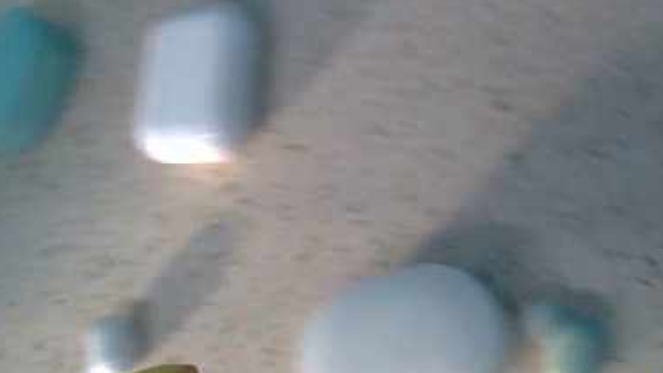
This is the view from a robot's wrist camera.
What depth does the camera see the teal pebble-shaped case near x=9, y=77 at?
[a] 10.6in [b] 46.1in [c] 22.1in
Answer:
[a] 10.6in
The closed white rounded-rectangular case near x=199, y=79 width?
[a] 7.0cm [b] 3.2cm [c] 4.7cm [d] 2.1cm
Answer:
[c] 4.7cm
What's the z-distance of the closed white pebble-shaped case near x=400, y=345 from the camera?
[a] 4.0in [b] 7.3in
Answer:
[b] 7.3in
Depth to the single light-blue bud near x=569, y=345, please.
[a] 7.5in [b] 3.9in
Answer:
[a] 7.5in
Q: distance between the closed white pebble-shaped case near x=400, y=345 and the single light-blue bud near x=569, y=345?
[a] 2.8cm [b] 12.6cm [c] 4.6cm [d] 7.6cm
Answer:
[c] 4.6cm
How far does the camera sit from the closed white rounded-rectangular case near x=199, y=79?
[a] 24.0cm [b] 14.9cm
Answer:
[a] 24.0cm
